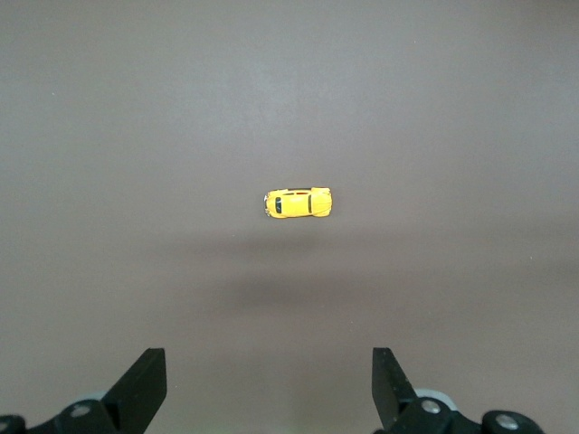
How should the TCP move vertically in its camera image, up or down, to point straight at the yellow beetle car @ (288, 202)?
up

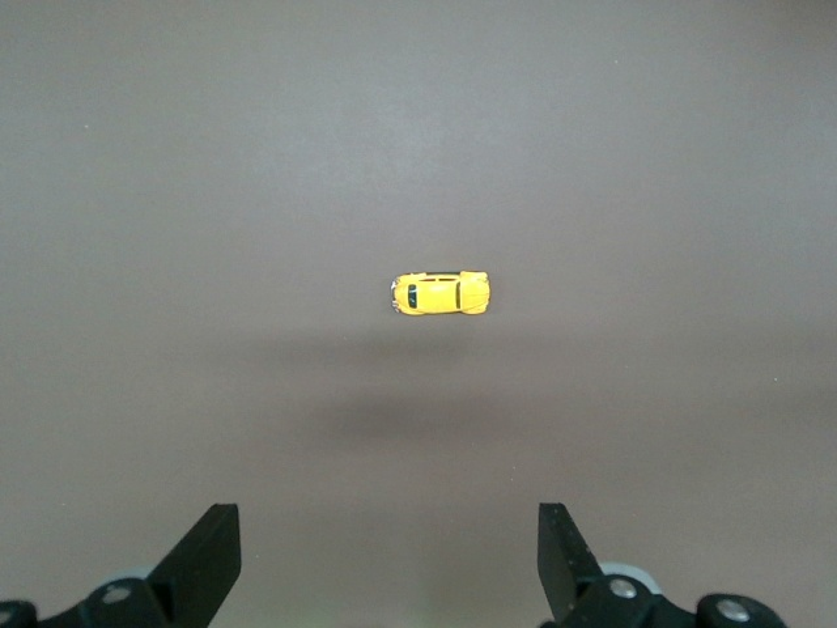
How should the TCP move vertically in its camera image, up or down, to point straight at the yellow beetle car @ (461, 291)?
up

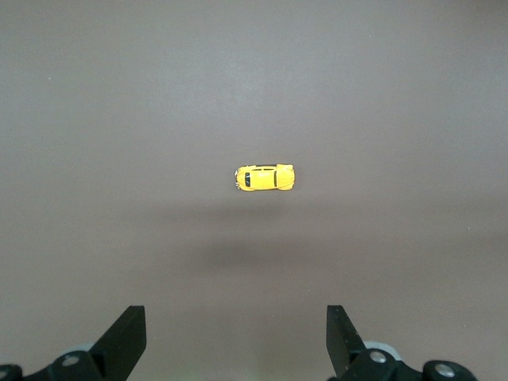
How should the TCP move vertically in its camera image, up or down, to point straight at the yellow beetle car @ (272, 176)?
up

